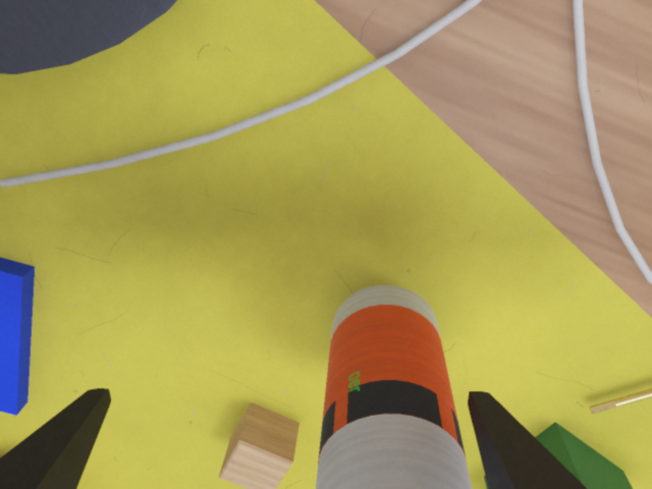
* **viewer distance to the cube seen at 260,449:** 230 mm
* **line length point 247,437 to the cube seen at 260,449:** 8 mm
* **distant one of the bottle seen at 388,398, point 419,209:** point 419,209
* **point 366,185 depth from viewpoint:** 203 mm
